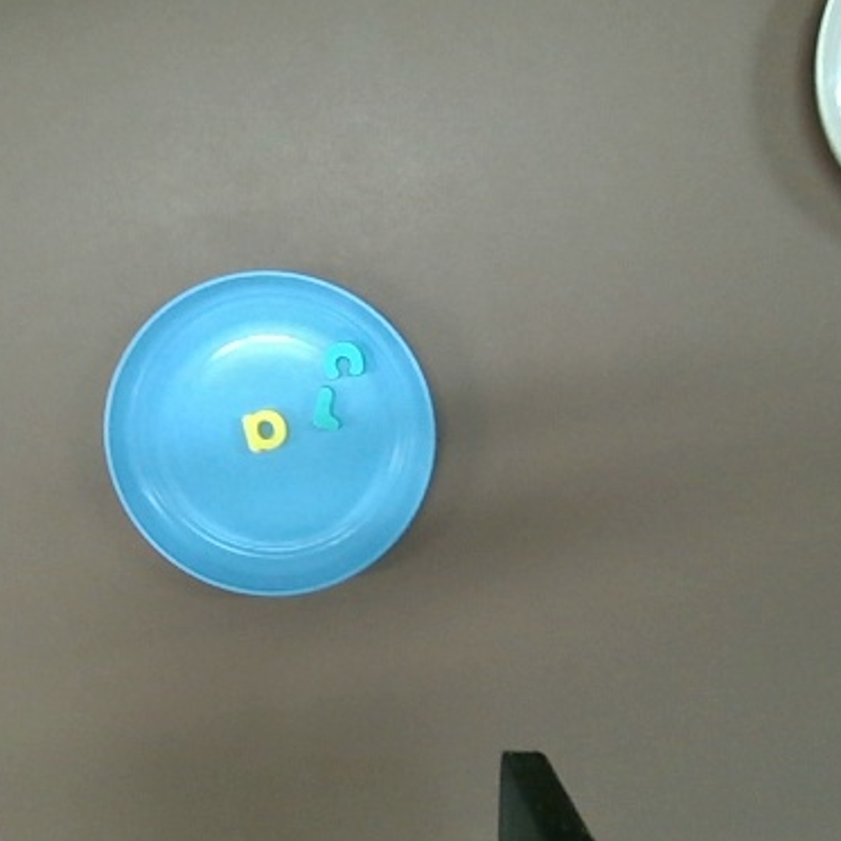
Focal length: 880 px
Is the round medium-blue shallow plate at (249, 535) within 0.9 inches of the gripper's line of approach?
No
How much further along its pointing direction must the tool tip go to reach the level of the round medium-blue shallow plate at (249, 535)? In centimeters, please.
38.6 centimeters ahead.
